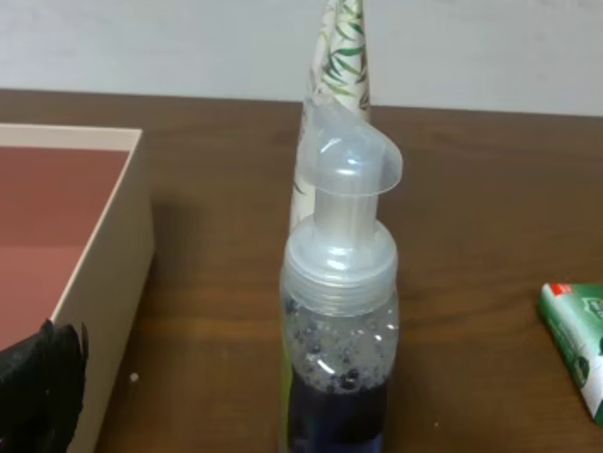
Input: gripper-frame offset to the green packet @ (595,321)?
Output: right by 137 mm, down by 139 mm, forward by 182 mm
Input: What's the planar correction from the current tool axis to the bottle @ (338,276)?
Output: left by 6 mm, down by 37 mm
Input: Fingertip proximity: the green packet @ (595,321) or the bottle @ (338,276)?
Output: bottle
